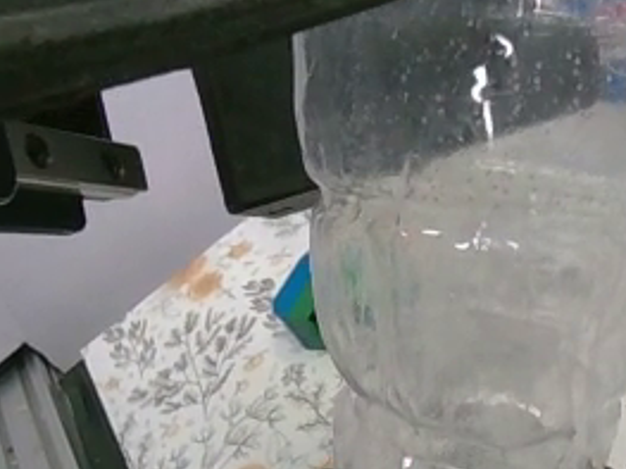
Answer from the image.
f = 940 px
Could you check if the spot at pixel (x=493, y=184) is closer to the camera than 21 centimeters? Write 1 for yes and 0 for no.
1

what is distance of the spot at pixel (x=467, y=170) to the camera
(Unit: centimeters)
Approx. 12.6 centimeters

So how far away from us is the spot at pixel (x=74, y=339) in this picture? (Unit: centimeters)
Approx. 80.1 centimeters

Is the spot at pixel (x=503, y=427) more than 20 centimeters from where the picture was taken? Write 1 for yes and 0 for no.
0

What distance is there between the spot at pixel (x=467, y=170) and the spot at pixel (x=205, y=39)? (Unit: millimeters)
Approx. 50 millimeters

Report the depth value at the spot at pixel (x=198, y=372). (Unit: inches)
Approx. 25.4 inches

